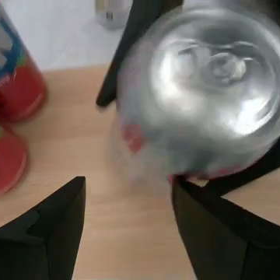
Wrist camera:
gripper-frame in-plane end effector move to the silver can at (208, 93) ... right 25 mm, up 42 mm
